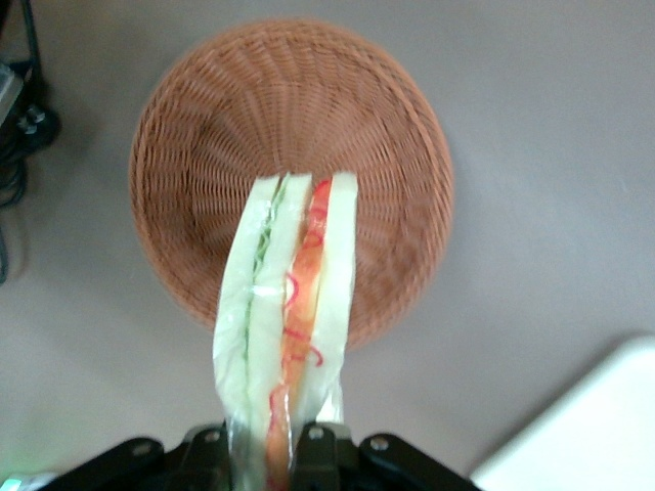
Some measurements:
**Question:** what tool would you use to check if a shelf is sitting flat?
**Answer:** a spirit level

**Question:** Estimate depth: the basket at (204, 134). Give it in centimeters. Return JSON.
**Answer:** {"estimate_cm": 38.7}

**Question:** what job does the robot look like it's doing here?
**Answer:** it seems to be moving a wrapped sandwich into or out of a basket.

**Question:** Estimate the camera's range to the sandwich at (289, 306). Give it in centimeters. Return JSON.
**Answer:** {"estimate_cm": 12.8}

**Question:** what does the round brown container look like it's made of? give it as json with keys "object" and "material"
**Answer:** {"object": "round brown container", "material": "woven wicker or a wicker-like material"}

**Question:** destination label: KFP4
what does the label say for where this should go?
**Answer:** KFP4

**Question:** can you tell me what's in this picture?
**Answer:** a black gripper is holding a wrapped sandwich over a round woven basket on a plain grey surface, with some black cables off to the left and a white object at the lower right.

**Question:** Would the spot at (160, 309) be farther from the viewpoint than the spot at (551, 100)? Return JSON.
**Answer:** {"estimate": true}

